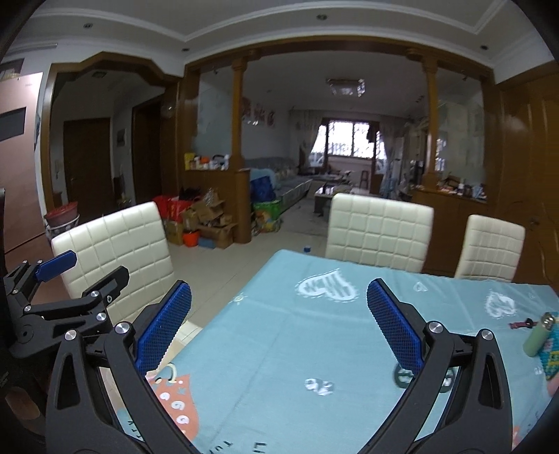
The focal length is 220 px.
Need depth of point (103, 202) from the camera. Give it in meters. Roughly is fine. About 2.98m.
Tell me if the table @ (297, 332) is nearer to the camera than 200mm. nope
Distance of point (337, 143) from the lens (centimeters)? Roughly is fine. Estimated at 490cm.
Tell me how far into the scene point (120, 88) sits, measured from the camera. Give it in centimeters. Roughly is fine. It's about 237cm away.
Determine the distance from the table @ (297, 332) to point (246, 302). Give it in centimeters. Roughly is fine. That's roughly 15cm.
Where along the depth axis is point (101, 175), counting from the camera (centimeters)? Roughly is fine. Close to 286cm.
